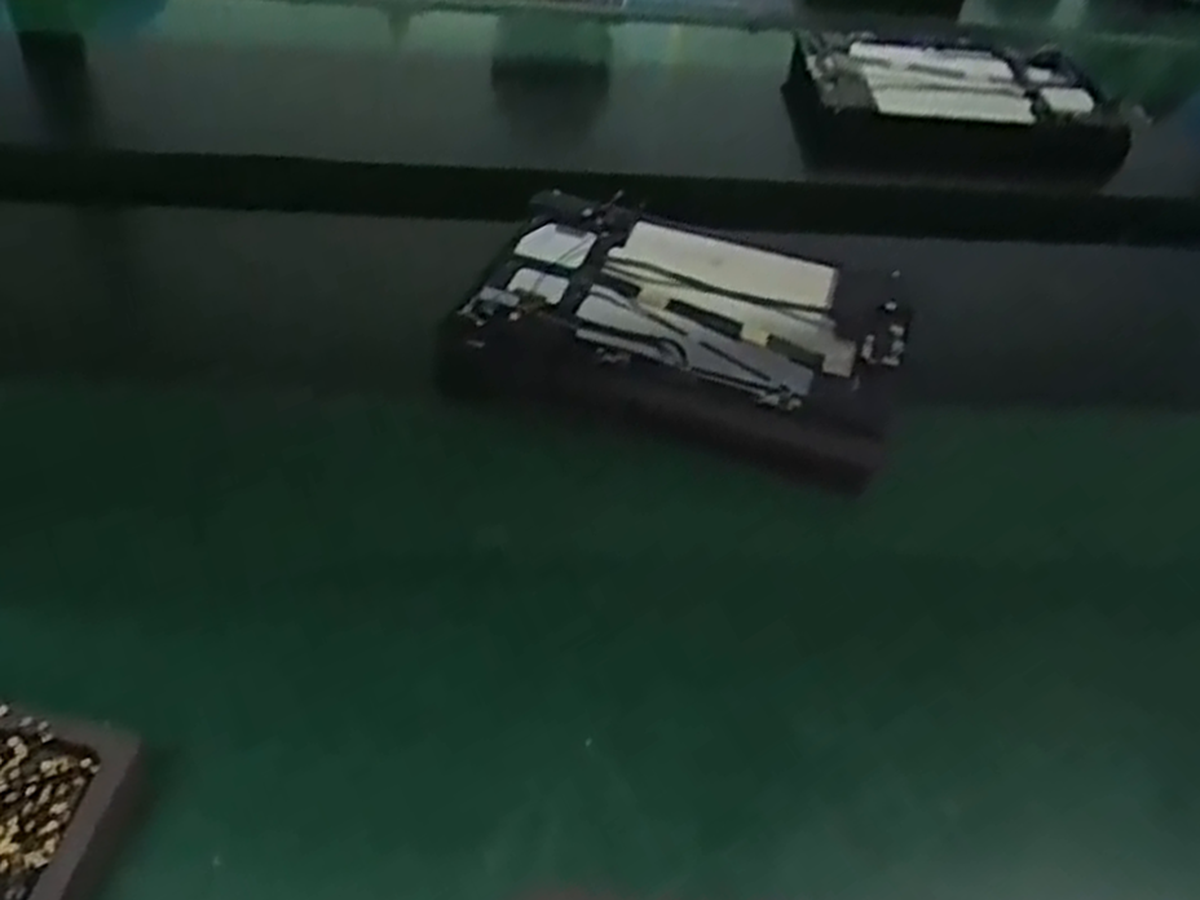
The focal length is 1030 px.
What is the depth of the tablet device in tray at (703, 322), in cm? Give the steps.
Edge pixels: (452, 310), (890, 420)
Real span ≈ 27.4 cm
Span in the image = √((890 - 452)² + (420 - 310)²) = 452 px
Depth = focal length · real span / span in the image = 1030 · 27.4 / 452 = 62.4 cm
